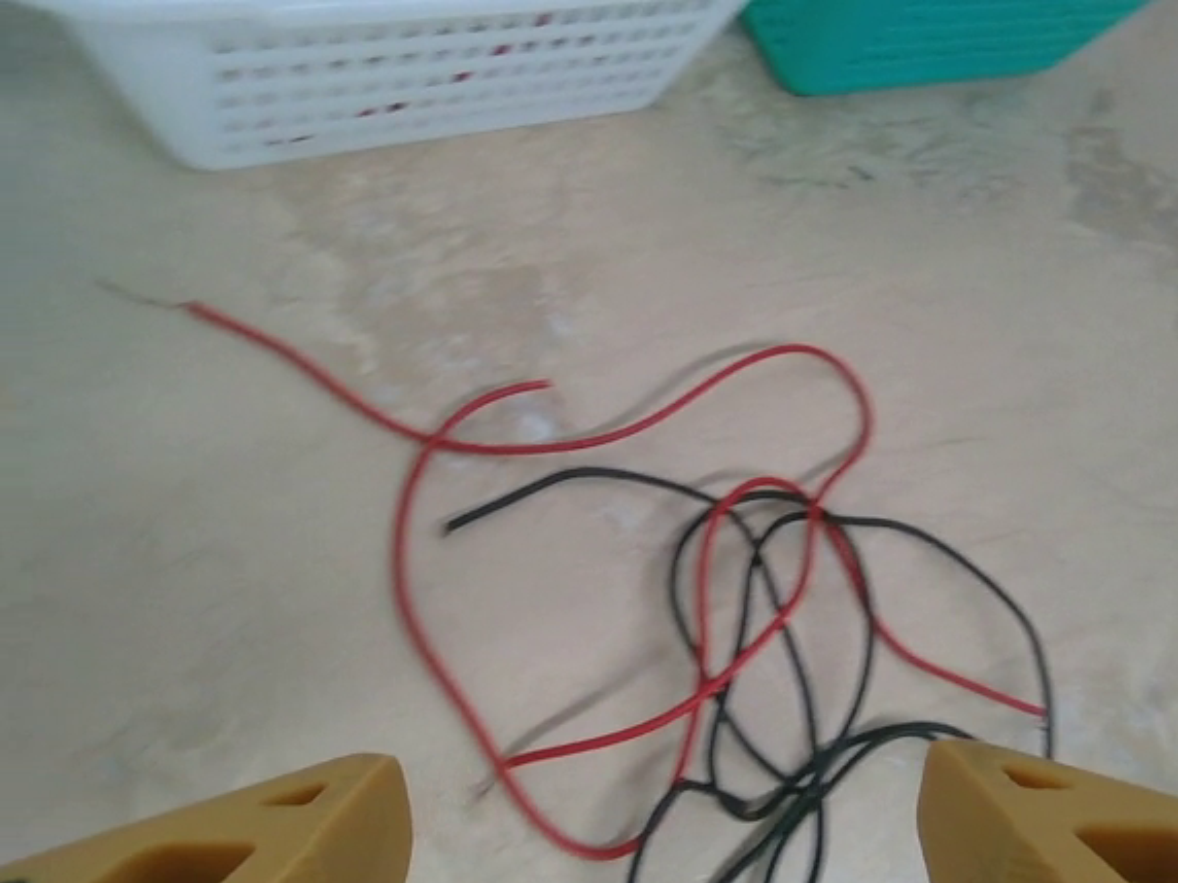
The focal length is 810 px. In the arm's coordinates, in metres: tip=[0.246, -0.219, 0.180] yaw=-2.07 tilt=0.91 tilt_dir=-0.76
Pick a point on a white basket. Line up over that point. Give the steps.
White basket: pixel (235, 81)
Where the gripper would land: (476, 814)
Offset right in the image ≈ -0.094 m
Offset up in the image ≈ 0.188 m
Image right, in the arm's axes = (cos(yaw), sin(yaw)) = (cos(-2.07), sin(-2.07)) = (-0.479, -0.878)
Image up, in the arm's axes = (-sin(yaw), cos(yaw)) = (0.878, -0.479)
Move = offset right * image right + offset up * image up = -0.094 * (-0.479, -0.878) + 0.188 * (0.878, -0.479) = (0.210, -0.008) m
Goal = tip + move = (0.246, -0.219) + (0.210, -0.008) = (0.456, -0.227) m
Distance to move = sqrt(0.210^2 + (-0.008)^2) = 0.210 m
Lined up before moving (within 0.02 m)? 0.210 >= 0.02, so no
